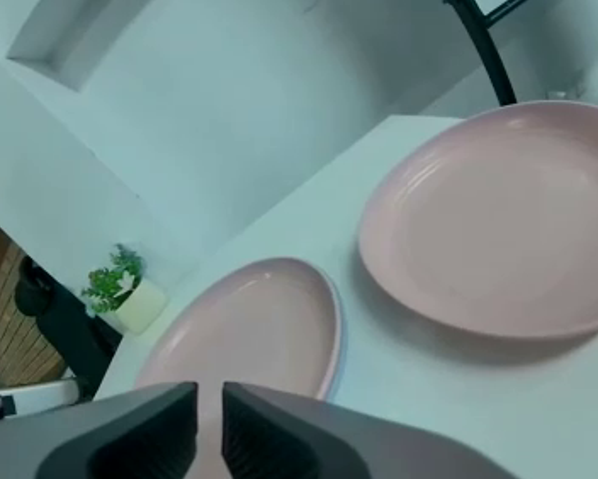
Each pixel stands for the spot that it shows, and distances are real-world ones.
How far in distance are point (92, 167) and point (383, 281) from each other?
57.9 cm

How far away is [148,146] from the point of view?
1.977ft

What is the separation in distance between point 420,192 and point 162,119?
62.8 cm

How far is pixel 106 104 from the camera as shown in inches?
20.74

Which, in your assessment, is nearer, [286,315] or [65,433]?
[65,433]

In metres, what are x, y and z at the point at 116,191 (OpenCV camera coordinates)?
(-0.386, -0.116, 0.459)

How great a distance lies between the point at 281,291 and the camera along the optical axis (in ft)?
0.92

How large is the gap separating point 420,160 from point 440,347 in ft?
0.65

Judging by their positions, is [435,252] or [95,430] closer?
[95,430]

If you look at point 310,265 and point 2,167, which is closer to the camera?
point 310,265

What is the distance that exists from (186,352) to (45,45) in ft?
2.79

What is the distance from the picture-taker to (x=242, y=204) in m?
0.73

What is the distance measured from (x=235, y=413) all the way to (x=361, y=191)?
0.34 metres

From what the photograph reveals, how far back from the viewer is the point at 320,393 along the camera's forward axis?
14.2cm

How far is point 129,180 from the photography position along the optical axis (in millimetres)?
474

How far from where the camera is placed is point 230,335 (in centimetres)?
27.4

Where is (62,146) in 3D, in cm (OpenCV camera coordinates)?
(-49.4, -22.2, 39.0)

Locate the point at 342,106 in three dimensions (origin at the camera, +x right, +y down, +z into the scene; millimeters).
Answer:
(126, -347, 669)

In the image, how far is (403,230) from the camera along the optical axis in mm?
250

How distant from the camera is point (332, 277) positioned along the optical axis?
0.28 metres

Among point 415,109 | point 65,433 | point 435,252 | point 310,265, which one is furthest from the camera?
point 415,109

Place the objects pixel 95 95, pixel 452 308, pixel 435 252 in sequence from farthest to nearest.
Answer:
pixel 95 95 → pixel 435 252 → pixel 452 308

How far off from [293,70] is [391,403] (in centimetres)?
70.1
